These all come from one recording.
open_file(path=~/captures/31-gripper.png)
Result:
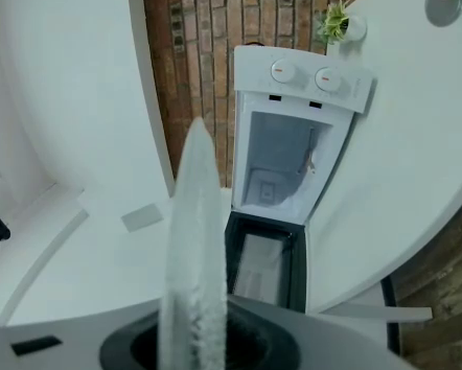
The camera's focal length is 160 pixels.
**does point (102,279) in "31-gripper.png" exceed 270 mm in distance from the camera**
yep

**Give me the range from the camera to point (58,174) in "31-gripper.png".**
around 991 mm

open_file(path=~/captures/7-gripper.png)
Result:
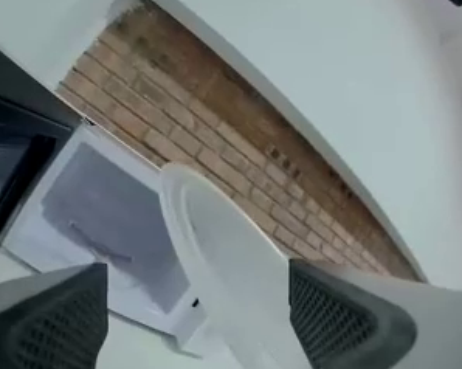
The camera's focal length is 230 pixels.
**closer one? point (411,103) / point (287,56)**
point (287,56)

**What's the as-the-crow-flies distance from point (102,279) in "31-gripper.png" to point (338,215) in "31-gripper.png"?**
around 995 mm

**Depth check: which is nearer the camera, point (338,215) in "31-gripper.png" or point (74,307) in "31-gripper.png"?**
point (338,215) in "31-gripper.png"

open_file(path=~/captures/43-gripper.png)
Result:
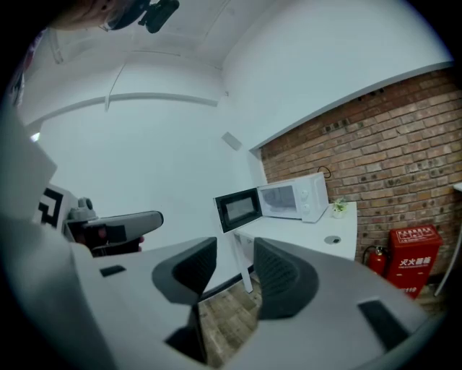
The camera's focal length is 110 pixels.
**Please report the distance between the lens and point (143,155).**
around 747 mm

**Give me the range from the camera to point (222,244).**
around 954 mm

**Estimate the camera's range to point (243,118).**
around 1093 mm

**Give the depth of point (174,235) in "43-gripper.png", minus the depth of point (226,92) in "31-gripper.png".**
130 mm

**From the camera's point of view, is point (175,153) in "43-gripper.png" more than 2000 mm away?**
nope

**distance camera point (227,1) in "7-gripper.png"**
around 549 mm

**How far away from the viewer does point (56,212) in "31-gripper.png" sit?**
around 803 mm

